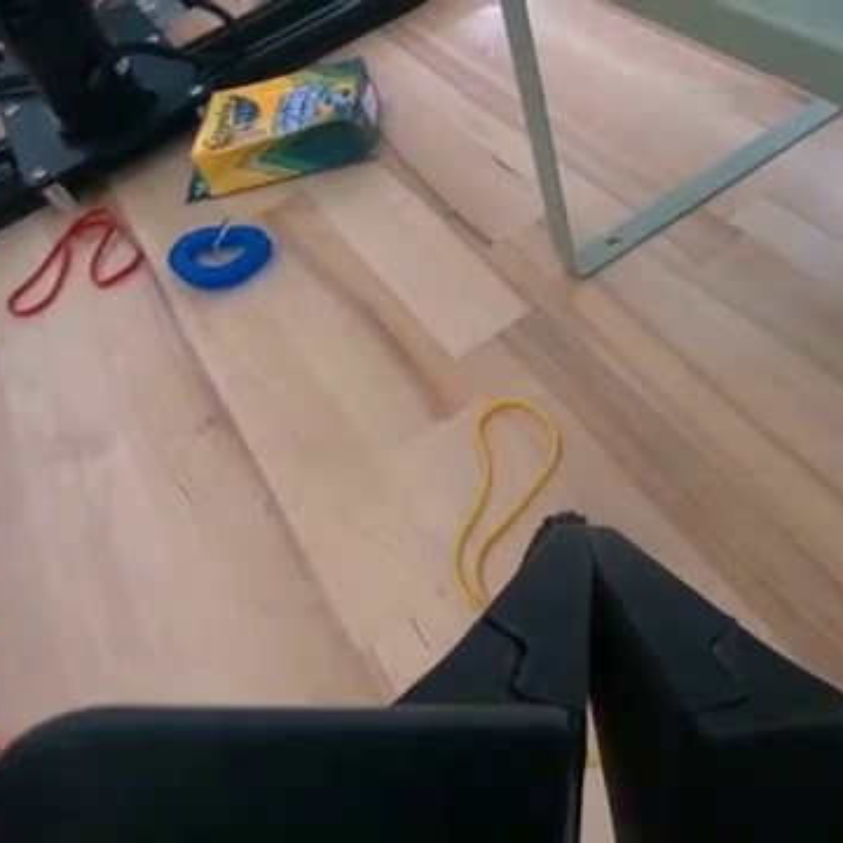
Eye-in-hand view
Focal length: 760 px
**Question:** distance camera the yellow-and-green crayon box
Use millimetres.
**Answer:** 433

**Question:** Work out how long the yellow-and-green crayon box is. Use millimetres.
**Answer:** 109

